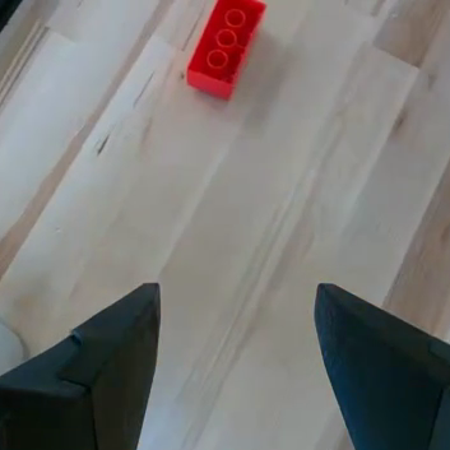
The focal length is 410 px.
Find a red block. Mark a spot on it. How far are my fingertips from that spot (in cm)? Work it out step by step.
Where the fingertips would meet: pixel (245, 305), depth: about 11.0 cm
Red block: pixel (222, 50), depth: about 27.0 cm
Forward = object depth - fingertip depth = 27.0 - 11.0 = 16.0 cm
Right of the fingertips: about 0.0 cm
Down from the fingertips: about -13.9 cm
Total distance = sqrt(forward^2 + right^2 + down^2) = sqrt(16.0^2 + 0.0^2 + (-13.9)^2) = 21.2 cm
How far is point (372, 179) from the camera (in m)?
0.278
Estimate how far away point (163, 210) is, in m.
0.274
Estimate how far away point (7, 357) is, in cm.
23.1
